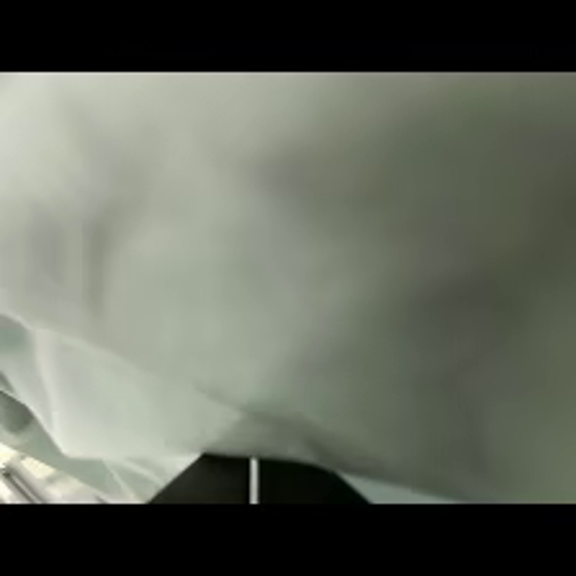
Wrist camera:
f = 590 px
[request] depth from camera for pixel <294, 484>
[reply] Approximately 14.0 centimetres.
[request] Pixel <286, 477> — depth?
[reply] Approximately 14.6 centimetres.
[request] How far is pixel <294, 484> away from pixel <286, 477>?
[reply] Approximately 0.5 centimetres.
